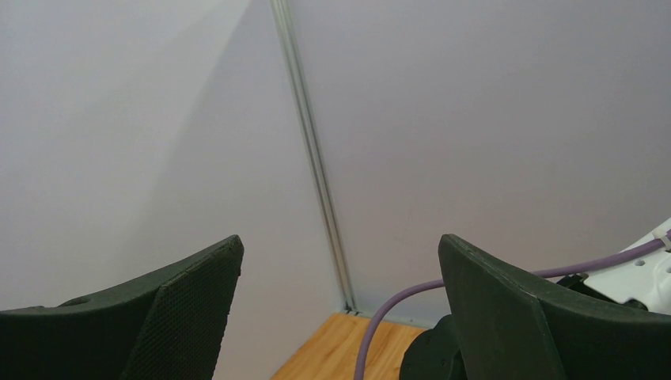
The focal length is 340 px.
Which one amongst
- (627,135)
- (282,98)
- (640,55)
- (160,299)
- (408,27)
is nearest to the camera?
(160,299)

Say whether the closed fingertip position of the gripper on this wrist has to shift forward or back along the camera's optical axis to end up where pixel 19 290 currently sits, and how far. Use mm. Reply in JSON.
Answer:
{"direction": "forward", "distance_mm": 298}

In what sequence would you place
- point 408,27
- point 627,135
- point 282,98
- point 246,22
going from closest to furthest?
point 627,135 < point 408,27 < point 246,22 < point 282,98

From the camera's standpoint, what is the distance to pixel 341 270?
0.999 meters

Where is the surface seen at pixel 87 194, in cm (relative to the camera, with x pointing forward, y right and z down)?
(51.4, -38.7, 0.1)

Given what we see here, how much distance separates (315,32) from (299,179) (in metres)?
0.366

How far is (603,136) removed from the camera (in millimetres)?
591

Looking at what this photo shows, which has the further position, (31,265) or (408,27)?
(408,27)

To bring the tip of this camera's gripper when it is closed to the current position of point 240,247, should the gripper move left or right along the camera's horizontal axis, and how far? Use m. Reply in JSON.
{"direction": "left", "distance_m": 0.043}

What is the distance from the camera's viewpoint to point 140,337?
0.074 m

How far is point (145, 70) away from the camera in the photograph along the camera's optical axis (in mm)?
593

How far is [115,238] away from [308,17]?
64.3 centimetres

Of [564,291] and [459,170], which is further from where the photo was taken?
[459,170]

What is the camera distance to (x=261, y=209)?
31.03 inches

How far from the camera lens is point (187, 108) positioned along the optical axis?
65.3cm

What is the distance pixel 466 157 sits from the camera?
2.388ft

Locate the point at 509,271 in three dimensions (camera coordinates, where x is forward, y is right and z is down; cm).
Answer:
(9.9, 4.9, 2.3)

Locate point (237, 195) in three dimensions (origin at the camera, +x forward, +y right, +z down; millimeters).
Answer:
(735, -223, 3)

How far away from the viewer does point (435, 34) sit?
68.9 centimetres

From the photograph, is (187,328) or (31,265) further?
(31,265)

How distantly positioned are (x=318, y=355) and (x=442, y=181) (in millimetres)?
505

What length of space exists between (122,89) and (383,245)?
66.8 cm

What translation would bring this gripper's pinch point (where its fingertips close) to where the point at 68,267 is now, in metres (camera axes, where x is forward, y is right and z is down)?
(0.341, -0.396, 0.090)

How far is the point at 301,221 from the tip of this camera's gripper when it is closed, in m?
0.753

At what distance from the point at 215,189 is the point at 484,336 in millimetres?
664

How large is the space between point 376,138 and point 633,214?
52.1 cm

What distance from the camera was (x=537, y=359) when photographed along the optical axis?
0.075 m
